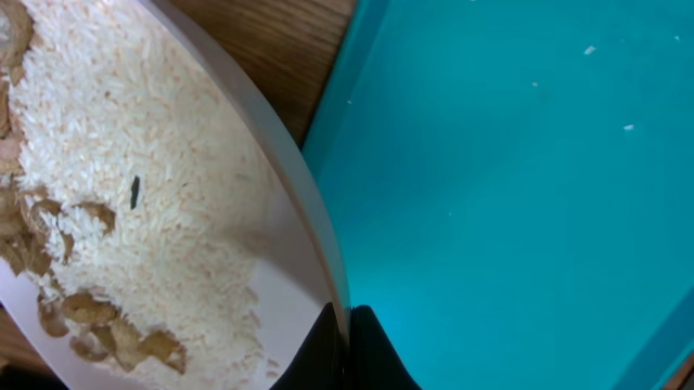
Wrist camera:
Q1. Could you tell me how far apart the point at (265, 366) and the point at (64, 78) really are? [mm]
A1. 106 mm

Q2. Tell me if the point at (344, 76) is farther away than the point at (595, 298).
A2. Nope

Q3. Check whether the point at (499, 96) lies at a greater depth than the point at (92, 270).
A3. Yep

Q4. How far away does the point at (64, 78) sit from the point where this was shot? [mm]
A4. 101 mm

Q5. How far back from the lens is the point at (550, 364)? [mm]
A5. 270 mm

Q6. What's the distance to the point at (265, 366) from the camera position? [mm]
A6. 114 mm

